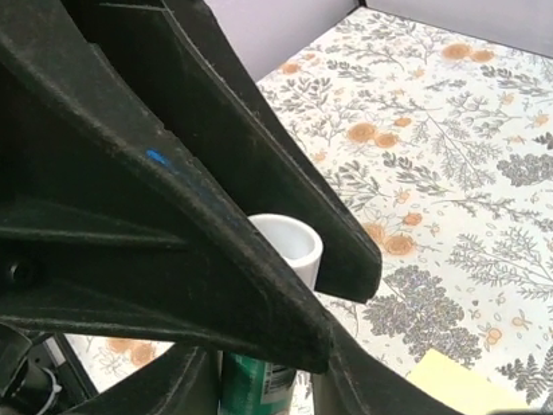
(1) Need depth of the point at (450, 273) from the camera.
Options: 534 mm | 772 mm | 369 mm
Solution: 534 mm
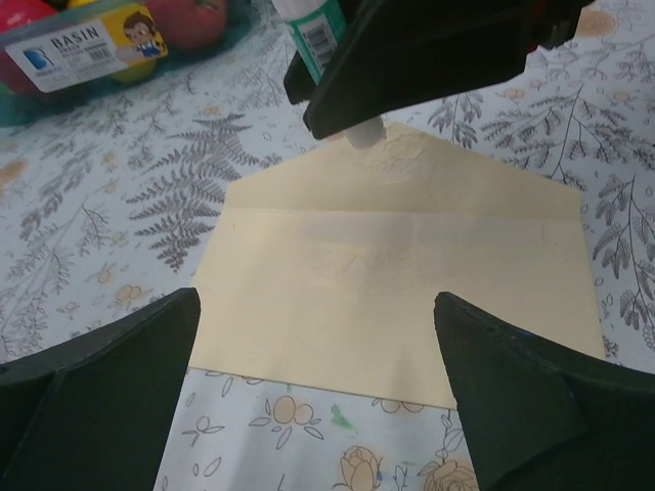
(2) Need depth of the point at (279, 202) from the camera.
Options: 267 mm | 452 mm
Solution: 267 mm
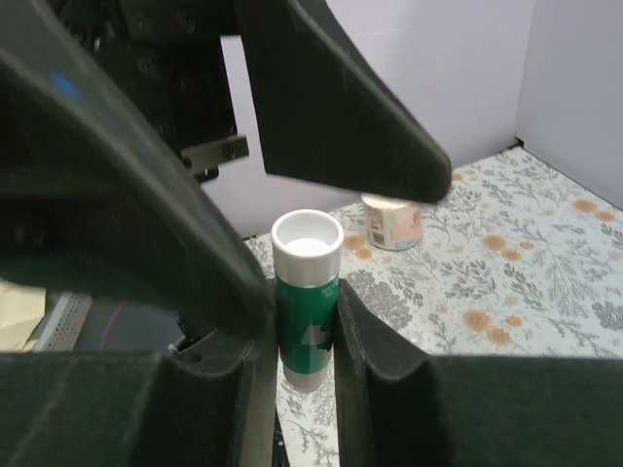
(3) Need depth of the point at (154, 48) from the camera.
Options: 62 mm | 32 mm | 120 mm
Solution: 120 mm
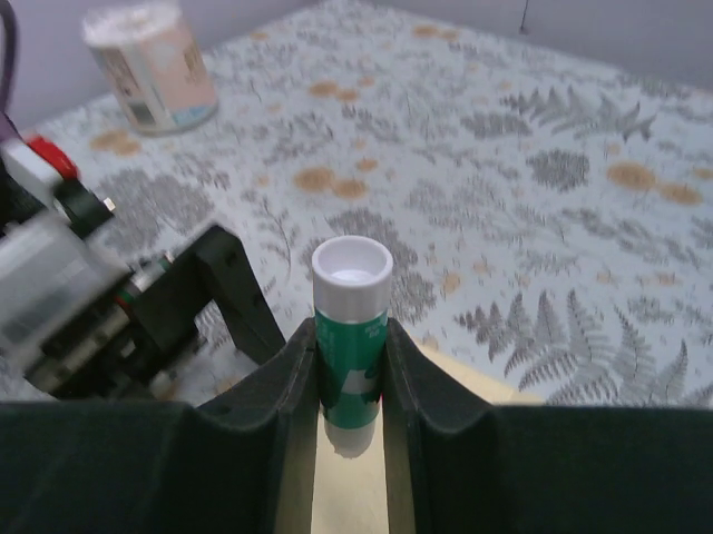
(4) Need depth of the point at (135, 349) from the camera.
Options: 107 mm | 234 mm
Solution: 234 mm
